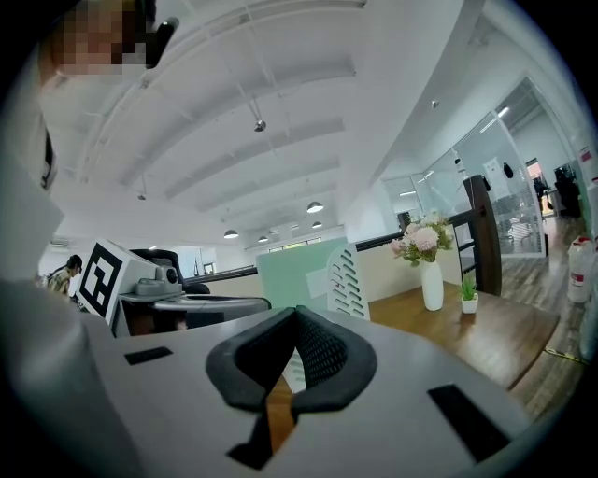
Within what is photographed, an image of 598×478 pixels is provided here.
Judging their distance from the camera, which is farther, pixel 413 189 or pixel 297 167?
pixel 297 167

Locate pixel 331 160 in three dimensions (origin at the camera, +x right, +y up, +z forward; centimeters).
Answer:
(98.6, 230.8, 391.8)

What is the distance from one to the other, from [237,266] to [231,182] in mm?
3489

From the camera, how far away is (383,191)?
2.886 metres

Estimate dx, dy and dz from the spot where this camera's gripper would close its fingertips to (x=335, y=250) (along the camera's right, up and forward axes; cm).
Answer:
(9.7, 1.8, 22.7)

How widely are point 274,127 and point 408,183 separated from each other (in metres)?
3.526

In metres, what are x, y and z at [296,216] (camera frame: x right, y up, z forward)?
(-0.096, 0.943, 6.591)

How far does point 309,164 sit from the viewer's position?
3952mm

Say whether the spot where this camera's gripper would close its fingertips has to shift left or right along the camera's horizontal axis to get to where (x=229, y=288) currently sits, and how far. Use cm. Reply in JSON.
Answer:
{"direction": "left", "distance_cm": 40.4}

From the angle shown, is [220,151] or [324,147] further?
[324,147]

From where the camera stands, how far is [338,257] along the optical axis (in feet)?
1.087

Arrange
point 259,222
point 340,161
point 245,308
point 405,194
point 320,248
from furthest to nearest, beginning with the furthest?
point 259,222 → point 340,161 → point 405,194 → point 320,248 → point 245,308

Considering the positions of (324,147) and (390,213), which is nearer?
(390,213)

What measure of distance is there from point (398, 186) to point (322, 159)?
2220 mm

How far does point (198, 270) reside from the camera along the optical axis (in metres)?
4.935

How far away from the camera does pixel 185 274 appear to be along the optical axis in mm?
4632

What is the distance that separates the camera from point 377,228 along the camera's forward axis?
317.6 centimetres

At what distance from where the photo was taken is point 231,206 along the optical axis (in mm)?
4790

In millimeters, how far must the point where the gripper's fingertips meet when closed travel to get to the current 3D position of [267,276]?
178

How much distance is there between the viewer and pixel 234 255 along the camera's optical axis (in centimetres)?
580.0

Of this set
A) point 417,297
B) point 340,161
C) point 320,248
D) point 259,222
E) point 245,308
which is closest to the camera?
point 245,308

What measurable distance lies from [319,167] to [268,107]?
95.72 inches

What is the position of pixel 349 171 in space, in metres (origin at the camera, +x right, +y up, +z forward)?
(1.333, 1.689, 3.364)

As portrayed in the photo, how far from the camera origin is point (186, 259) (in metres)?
4.826

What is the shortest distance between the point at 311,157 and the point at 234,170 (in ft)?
7.041

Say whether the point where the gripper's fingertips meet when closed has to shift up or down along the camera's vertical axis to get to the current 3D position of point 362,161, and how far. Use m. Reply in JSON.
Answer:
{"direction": "up", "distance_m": 1.572}

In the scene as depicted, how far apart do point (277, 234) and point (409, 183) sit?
5274mm
